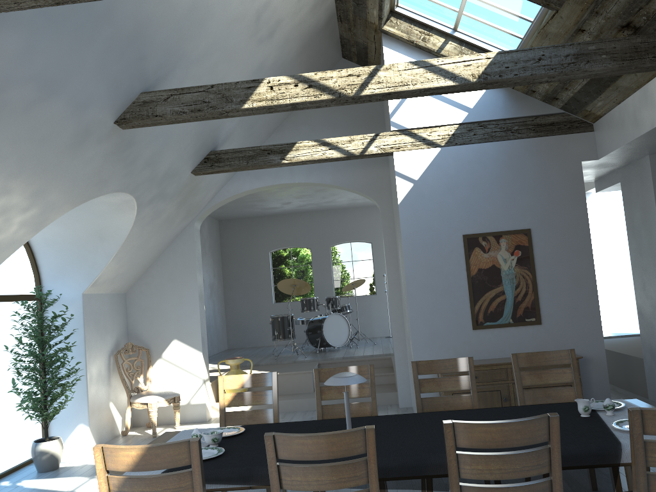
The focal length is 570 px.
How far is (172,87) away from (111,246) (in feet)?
7.90

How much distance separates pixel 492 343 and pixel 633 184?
8.31ft

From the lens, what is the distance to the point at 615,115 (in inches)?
225

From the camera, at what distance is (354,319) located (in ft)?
41.6

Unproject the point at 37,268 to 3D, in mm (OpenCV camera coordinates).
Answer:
(-3411, 267, 6670)

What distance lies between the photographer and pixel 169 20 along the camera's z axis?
424 centimetres

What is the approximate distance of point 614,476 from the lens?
265 centimetres

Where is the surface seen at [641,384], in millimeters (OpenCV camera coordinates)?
(3791, 1677, 6869)

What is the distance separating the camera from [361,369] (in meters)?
4.34

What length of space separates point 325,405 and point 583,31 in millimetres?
3717

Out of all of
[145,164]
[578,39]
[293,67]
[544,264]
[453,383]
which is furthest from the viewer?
[293,67]

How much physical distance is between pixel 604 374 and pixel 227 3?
5240 millimetres

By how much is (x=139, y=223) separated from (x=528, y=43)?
4.61 m

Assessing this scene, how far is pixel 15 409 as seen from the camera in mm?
6084

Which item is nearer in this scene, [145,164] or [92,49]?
[92,49]

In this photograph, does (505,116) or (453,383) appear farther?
(505,116)

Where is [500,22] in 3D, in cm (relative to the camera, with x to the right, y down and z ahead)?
(175, -227, 577)

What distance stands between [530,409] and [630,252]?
13.7 feet

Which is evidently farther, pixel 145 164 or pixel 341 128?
pixel 341 128

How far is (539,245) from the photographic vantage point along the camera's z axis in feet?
20.4

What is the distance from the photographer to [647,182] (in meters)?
6.27

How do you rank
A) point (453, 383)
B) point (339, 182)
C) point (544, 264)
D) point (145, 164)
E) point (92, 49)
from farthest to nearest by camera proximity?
point (339, 182)
point (544, 264)
point (145, 164)
point (453, 383)
point (92, 49)

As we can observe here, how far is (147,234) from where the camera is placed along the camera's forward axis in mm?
6920
